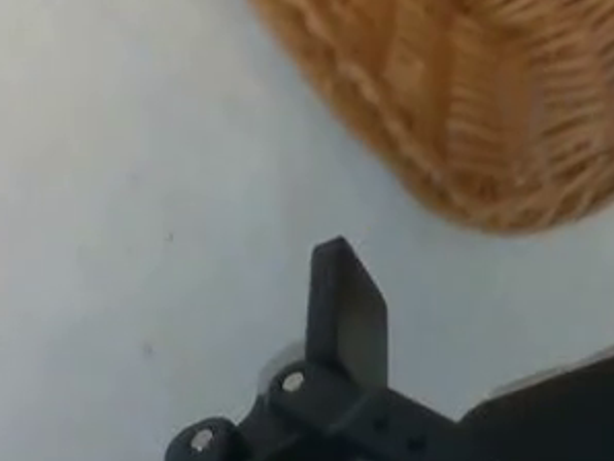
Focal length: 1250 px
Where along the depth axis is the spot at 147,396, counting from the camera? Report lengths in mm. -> 469 mm
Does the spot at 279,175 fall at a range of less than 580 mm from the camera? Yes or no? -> yes
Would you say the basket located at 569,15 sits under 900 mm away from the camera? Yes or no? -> yes
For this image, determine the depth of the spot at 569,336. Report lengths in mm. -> 435 mm
